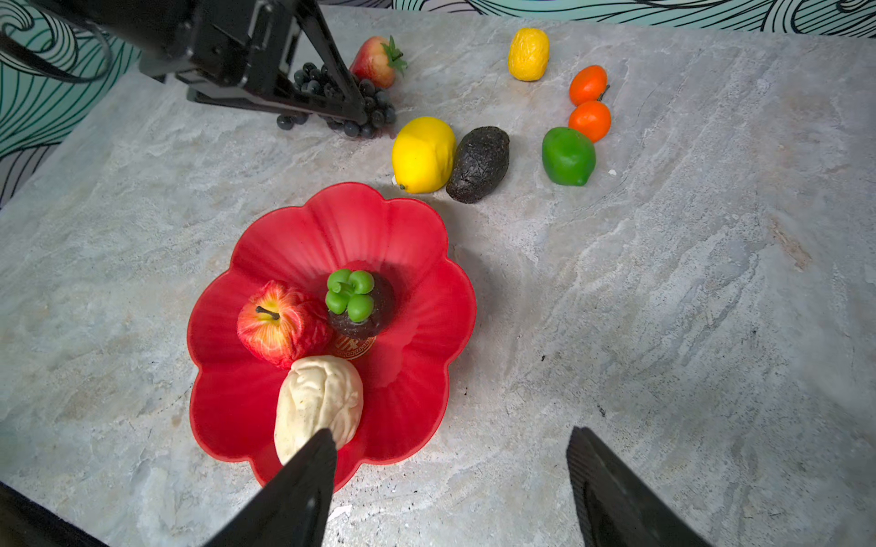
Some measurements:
Prompt: If the avocado seen at (482, 151) should be pushed toward the red apple seen at (284, 331), do the fingers go on its right or left side in the camera image?
Response: right

Prompt: If the lemon seen at (424, 149) tows the red apple seen at (284, 331) behind it, which way is the pair heading in the image, left or right?
Response: right

Prompt: Printing this photo line by line beginning at the top, would the red apple seen at (284, 331) start printing earlier than the avocado seen at (482, 151)?
Response: no

